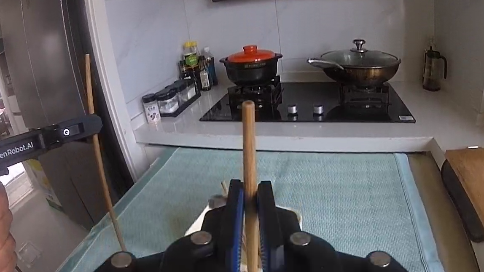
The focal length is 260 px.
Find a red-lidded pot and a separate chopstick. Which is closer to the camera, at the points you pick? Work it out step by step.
Red-lidded pot: pixel (249, 67), depth ≈ 95.4 cm
Separate chopstick: pixel (247, 190), depth ≈ 11.6 cm
Depths: 11.6 < 95.4
Closer to the camera: separate chopstick
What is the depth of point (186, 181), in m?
0.703
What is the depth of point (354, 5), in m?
1.046
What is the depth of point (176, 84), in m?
1.092
